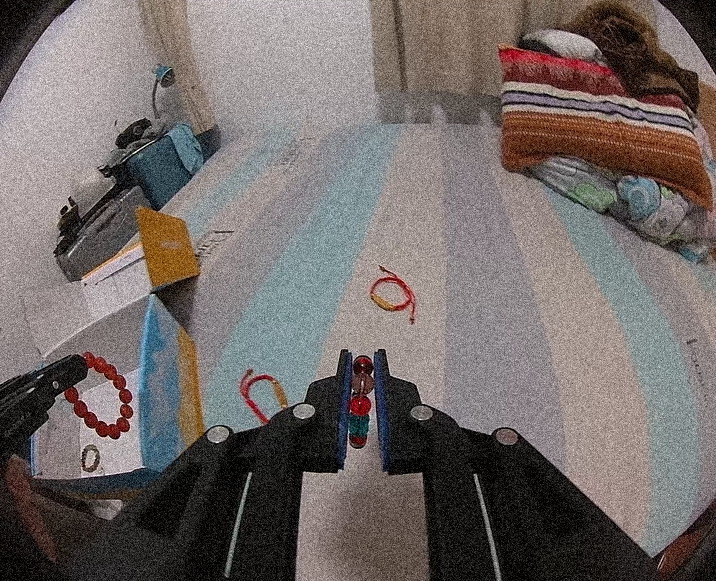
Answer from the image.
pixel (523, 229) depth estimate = 0.50 m
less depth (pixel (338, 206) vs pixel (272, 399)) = pixel (272, 399)
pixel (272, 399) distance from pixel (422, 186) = 0.58 m
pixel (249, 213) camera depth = 0.66 m
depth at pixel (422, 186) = 0.64 m
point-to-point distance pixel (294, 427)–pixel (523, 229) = 0.58 m
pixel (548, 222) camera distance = 0.51 m
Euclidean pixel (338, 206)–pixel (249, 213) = 0.24 m
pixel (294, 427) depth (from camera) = 0.07 m
